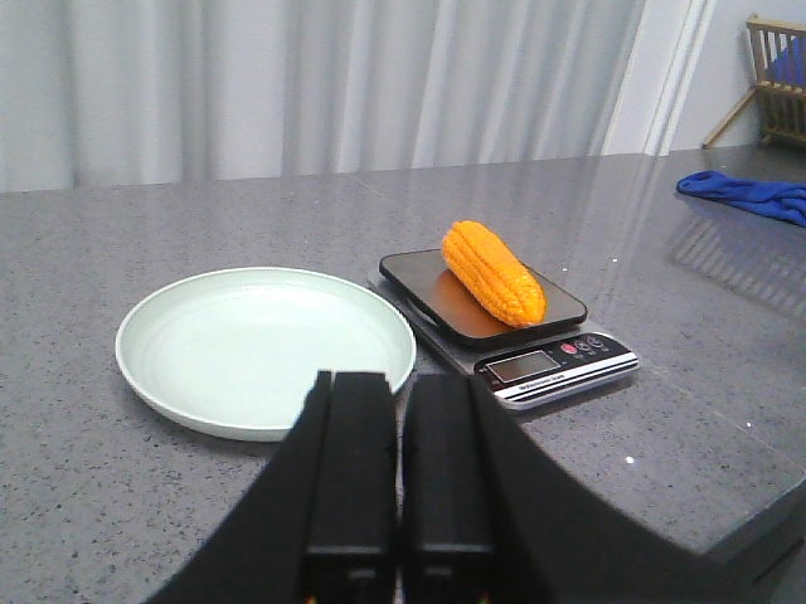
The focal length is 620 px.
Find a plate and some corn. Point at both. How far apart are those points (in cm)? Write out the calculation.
Plate: at (224, 349), depth: about 44.0 cm
Corn: at (480, 258), depth: about 49.0 cm
Gap in the image plane: about 19.9 cm
Depth gap = 49.0 - 44.0 = 5.0 cm
Total distance = sqrt(gap in the image plane^2 + depth gap^2) = sqrt(19.9^2 + 5.0^2) = 20.5 cm
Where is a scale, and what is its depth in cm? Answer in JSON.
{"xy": [542, 364], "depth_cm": 44.6}
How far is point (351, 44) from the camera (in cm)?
76.6
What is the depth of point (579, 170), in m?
1.022
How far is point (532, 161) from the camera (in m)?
1.035
